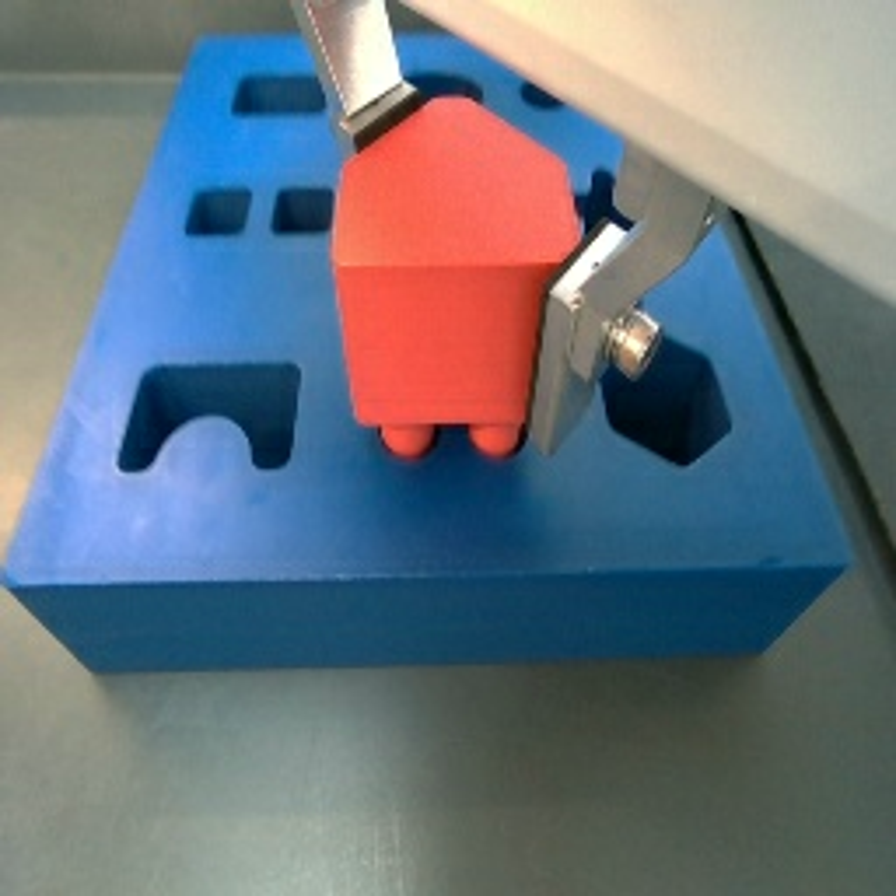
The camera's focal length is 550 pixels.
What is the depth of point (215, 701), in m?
0.174
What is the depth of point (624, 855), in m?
0.157
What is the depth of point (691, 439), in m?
0.191
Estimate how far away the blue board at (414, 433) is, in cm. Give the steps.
Actual size: about 23.2 cm
Opposite edges: (96, 318), (827, 582)
Apparent size = sqrt((827 - 96)^2 + (582 - 318)^2) = 777 px
Depth = focal length * actual size / apparent size = 550 * 23.2 / 777 = 16.4 cm
